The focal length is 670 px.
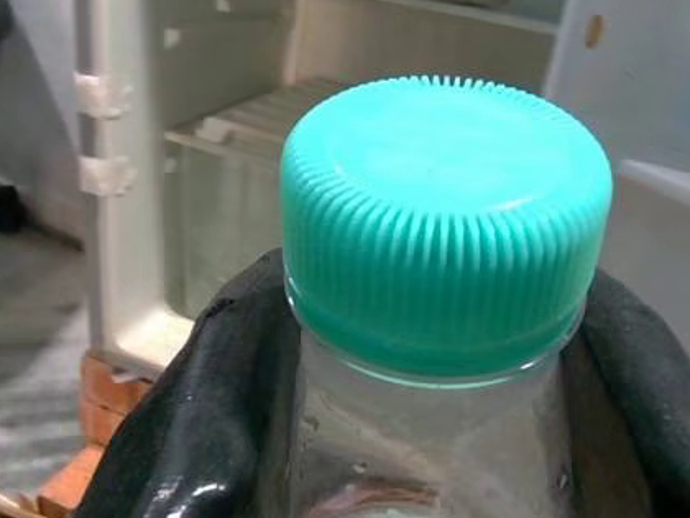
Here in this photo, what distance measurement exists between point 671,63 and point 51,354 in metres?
0.991

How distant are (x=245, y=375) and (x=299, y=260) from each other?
1.3 cm

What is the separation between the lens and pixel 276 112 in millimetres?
711

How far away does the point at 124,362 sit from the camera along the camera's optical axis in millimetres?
731

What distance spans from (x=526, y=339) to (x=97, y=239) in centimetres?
65.9

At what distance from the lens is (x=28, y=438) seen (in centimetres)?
91.2

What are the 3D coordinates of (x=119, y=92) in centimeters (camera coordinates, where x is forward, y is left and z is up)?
(61.2, 20.5, 15.1)

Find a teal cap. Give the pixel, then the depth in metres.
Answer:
[442,222], 0.059 metres

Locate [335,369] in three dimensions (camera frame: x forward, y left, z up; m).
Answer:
(0.070, 0.001, -0.011)

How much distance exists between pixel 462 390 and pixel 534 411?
1.1 cm

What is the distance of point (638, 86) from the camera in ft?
1.067

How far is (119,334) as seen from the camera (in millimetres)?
728

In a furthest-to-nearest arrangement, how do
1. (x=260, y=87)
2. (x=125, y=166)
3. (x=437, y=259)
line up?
(x=260, y=87) → (x=125, y=166) → (x=437, y=259)

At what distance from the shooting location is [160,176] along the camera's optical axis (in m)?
0.701

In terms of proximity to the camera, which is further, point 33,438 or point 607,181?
point 33,438

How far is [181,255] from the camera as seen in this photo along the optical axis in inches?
29.51

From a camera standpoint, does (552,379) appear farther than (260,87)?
No

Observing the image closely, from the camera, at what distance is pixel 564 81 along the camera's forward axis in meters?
0.313
